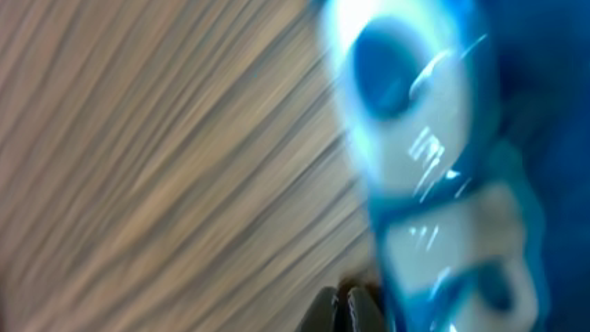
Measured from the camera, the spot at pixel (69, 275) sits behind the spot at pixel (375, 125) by 1.8 inches.
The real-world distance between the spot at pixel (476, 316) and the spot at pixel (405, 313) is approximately 0.6 inches.
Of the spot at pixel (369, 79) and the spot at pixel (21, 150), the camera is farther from the spot at pixel (21, 150).
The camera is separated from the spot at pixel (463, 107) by 3.3 inches.
